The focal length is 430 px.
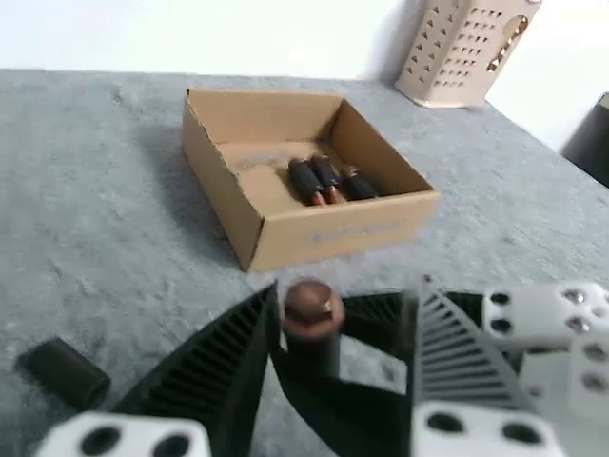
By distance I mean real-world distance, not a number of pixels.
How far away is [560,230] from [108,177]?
0.42 meters

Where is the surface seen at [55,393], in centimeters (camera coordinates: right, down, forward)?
(-11.1, 7.4, 19.2)

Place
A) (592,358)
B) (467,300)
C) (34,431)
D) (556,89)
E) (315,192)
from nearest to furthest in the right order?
(592,358), (467,300), (34,431), (315,192), (556,89)

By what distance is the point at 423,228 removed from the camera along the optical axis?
37.4 cm

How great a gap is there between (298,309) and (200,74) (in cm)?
41.4

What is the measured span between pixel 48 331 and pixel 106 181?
12.6cm

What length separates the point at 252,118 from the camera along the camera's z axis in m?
0.38

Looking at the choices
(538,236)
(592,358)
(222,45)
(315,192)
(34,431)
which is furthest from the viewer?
(222,45)

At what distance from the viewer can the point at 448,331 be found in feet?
0.33

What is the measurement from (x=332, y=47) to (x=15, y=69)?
34.6cm

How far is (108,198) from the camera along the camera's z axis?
29.5 centimetres

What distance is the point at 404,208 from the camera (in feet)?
1.02

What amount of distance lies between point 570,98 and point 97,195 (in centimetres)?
101.8

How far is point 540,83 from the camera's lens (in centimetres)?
84.7

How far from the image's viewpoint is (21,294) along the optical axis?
0.738 feet

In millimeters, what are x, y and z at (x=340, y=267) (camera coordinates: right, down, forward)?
(26, 28, 309)

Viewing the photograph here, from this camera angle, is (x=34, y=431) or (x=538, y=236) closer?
(x=34, y=431)

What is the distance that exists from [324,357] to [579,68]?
1009 mm

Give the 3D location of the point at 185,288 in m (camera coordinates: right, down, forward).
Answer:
(-0.072, 0.037, 0.257)

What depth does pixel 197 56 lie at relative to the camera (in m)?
0.46

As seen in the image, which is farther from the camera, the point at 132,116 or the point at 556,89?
the point at 556,89

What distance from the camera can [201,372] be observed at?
9.4 cm

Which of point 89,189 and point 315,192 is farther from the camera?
point 315,192
